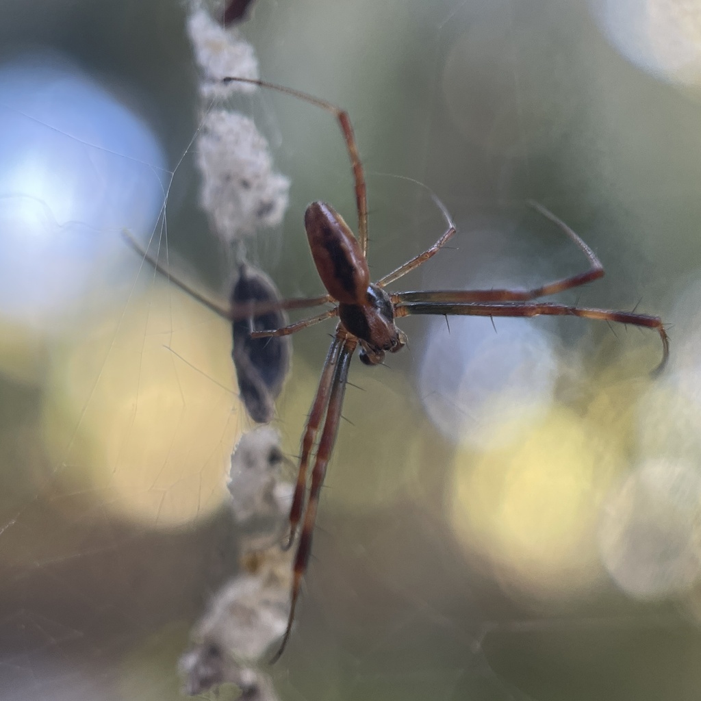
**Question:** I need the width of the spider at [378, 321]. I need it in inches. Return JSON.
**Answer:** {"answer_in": 0.8}

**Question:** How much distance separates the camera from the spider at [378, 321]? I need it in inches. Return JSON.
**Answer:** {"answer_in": 1.2}

